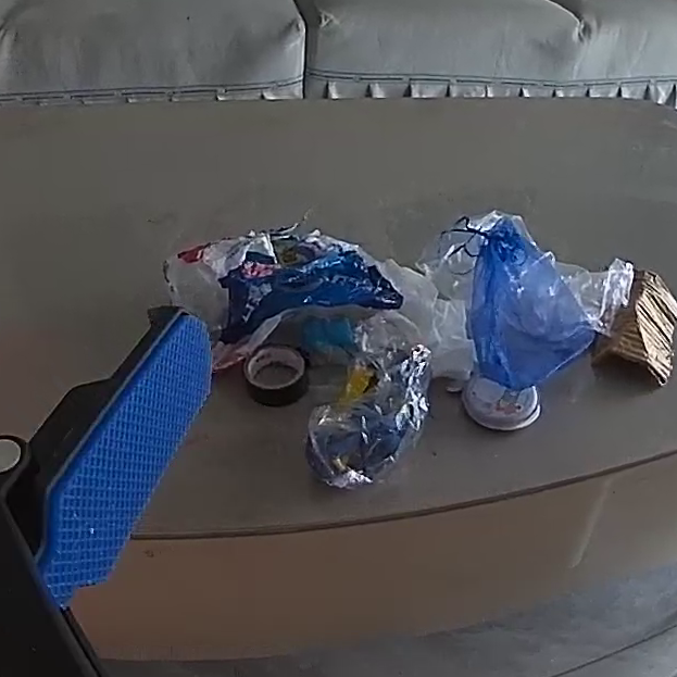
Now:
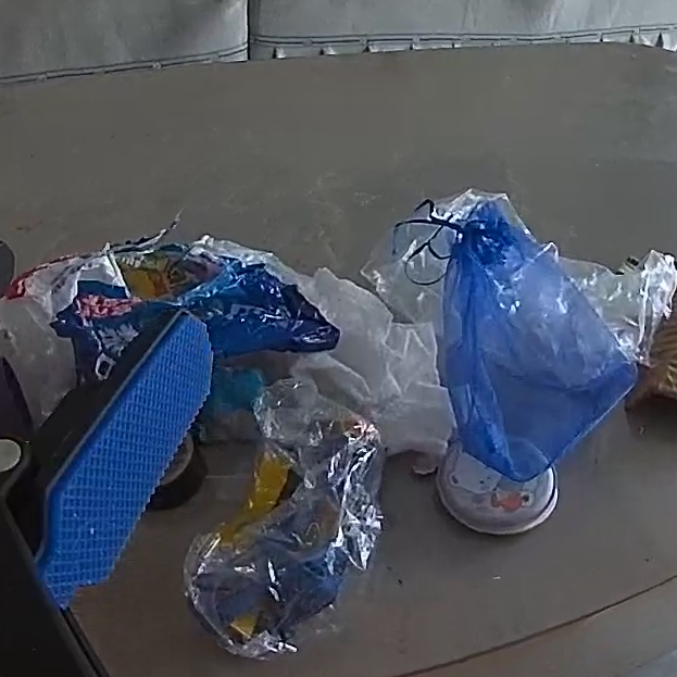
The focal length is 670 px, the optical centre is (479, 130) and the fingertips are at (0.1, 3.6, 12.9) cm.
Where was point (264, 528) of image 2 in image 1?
[357, 403]
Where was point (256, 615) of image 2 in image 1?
[350, 455]
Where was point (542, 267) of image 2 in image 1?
[542, 267]
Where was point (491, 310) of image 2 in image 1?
[505, 291]
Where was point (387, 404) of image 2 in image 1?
[432, 347]
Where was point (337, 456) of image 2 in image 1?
[405, 363]
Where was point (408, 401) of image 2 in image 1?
[445, 347]
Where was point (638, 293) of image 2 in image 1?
[602, 285]
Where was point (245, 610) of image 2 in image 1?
[344, 450]
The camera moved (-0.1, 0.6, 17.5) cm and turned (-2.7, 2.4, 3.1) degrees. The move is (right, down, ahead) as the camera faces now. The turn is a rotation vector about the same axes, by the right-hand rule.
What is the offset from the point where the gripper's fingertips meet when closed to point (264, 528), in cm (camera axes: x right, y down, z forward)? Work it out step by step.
In image 1: (357, 403)
Lens distortion: too large to triangulate
Depth ≈ 20.3 cm
Right of the camera ≈ -7.8 cm
Down from the camera ≈ 14.5 cm
From the fingertips = (right, down, depth) - fingertips = (-7.8, 14.5, 20.3) - (0.1, 3.6, 12.9) = (-7.9, 10.9, 7.4) cm
Would the fingertips close on that exact spot? no
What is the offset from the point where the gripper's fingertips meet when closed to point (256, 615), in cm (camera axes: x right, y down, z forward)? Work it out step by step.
In image 1: (350, 455)
Lens distortion: too large to triangulate
Depth ≈ 17.6 cm
Right of the camera ≈ -7.7 cm
Down from the camera ≈ 16.7 cm
From the fingertips = (right, down, depth) - fingertips = (-7.7, 16.7, 17.6) - (0.1, 3.6, 12.9) = (-7.8, 13.1, 4.7) cm
Would the fingertips close on that exact spot? no
